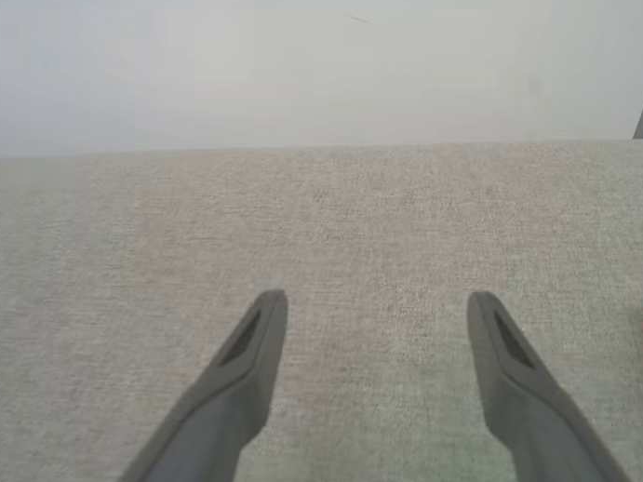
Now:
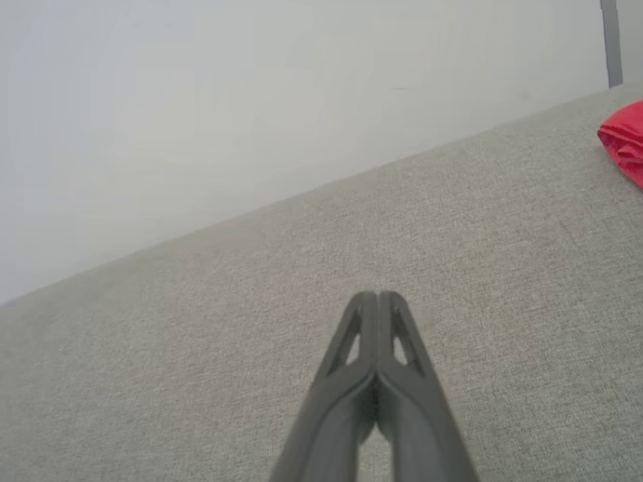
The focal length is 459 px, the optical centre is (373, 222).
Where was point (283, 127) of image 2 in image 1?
[172, 25]
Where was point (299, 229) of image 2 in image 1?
[89, 264]
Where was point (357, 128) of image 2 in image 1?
[282, 61]
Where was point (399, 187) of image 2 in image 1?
[280, 240]
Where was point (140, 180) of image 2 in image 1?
out of view
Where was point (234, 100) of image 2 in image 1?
out of view
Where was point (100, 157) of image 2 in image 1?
out of view
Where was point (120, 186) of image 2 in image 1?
out of view
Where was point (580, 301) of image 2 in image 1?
out of view
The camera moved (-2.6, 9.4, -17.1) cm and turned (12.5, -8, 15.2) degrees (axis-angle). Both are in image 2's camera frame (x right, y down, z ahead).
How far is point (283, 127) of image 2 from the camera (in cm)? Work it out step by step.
Match in image 1: (172, 25)
Lens distortion: small
With the camera's turn undone = (172, 25) rotated by (-12.5, 8, -15.2) degrees = (225, 185)
Shift in x = 225 − 283 = -58 px
Pixels from centre = 225 − 373 = -148 px
Depth = (focal length × move right − pixels from centre × move ahead) / shift = (459 × (-2.6) − (-148) × (-17.1)) / (-58) = (-1193.4 − 2530.8) / (-58) = -3724.2 / (-58) = 64.2 cm
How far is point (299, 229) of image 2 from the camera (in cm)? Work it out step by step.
Match in image 1: (89, 264)
Lens distortion: small
With the camera's turn undone = (89, 264) rotated by (-12.5, 8, -15.2) degrees = (190, 426)
Shift in y = 426 − 229 = 197 px
Pixels from centre = 426 − 222 = 204 px
Depth = (focal length × move down − pixels from centre × move ahead) / shift = (459 × 9.4 − 204 × (-17.1)) / 197 = (4314.6 − (-3488.4)) / 197 = 7803 / 197 = 39.6 cm
